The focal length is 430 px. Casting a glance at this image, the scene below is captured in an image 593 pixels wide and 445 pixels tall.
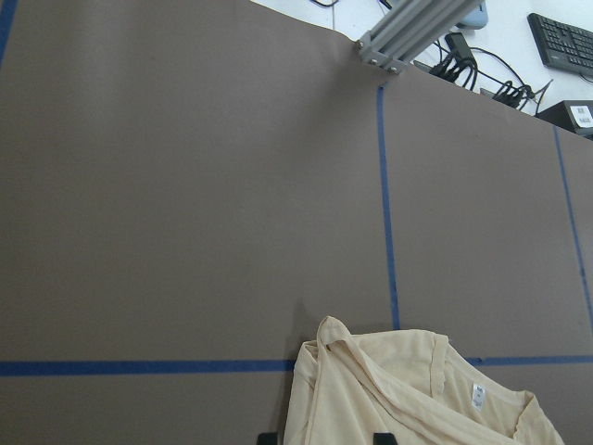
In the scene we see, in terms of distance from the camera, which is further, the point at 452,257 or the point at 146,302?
the point at 452,257

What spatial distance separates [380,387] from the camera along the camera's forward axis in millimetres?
417

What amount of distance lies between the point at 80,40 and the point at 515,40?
975 mm

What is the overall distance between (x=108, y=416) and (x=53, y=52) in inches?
11.81

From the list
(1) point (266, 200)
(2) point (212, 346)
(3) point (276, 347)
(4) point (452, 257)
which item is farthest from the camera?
(4) point (452, 257)

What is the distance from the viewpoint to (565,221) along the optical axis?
27.49 inches

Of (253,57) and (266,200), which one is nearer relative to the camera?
(266,200)

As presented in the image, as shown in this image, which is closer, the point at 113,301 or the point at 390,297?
the point at 113,301

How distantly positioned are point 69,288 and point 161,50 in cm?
24.0

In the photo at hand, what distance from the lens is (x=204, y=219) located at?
0.392m

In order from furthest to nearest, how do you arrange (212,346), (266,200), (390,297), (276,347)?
(390,297), (266,200), (276,347), (212,346)

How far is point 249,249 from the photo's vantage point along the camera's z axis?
405 millimetres

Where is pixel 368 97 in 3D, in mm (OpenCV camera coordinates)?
(90, -161, 545)

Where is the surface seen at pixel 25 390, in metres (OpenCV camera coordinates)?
(-0.186, 0.113, 0.293)

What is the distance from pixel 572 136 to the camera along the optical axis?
2.589 ft

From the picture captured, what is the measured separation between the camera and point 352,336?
1.397 ft

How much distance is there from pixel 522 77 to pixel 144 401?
1006mm

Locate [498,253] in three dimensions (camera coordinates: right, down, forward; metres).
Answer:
(0.275, 0.039, 0.589)

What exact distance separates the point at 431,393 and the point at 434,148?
12.26 inches

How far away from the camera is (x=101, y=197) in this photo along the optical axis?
0.353 metres

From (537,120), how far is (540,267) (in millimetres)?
274

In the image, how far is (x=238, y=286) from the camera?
390 millimetres

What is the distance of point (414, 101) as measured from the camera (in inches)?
23.20
